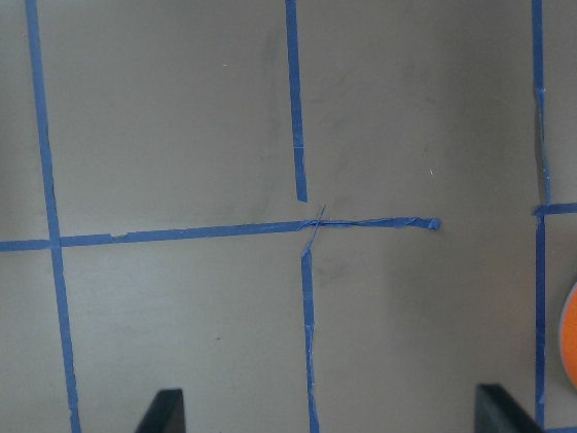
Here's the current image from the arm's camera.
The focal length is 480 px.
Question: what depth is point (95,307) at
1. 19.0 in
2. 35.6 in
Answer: 1

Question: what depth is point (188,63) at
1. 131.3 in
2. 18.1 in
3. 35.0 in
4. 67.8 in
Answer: 2

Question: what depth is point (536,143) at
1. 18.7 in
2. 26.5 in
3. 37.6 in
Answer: 1

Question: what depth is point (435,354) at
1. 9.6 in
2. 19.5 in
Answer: 2

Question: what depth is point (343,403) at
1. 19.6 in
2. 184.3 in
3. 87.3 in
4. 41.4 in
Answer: 1

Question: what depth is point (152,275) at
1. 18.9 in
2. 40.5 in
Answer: 1

